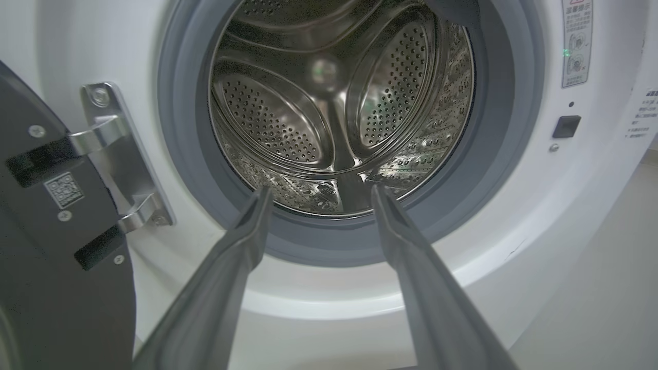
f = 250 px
Query: Checking: how far is the metal hinge seen at 119,153 from pixel 285,23 in m? Reply in plain English.
Result: The distance of the metal hinge seen at 119,153 from pixel 285,23 is about 0.42 m.
Query: Straight-line distance, pixel 448,192 to pixel 326,98 in m? Reply in plain English.
Result: distance from pixel 448,192 to pixel 326,98 is roughly 0.38 m
Query: What distance separates the metal hinge seen at 119,153 from the camera in m? Reply in plain English.
Result: The distance between the lens and the metal hinge seen at 119,153 is 0.21 m.
Query: Pixel 285,23 and pixel 168,105: which of them is farther from the lens? Reply in plain English.
Result: Depth comparison of pixel 285,23 and pixel 168,105: the farther is pixel 285,23.
Query: camera to pixel 448,192 distance pls
Give it in m. Reply in plain English.
Result: The distance between the lens and pixel 448,192 is 0.31 m.
Query: What's the length of the vector from pixel 280,316 to pixel 551,14 in m? Reply in plain English.
Result: From pixel 280,316 to pixel 551,14 it is 0.42 m.
Query: Could you estimate how far pixel 280,316 is from the camera in m? Reply in plain English.
Result: Pixel 280,316 is at a depth of 0.34 m.
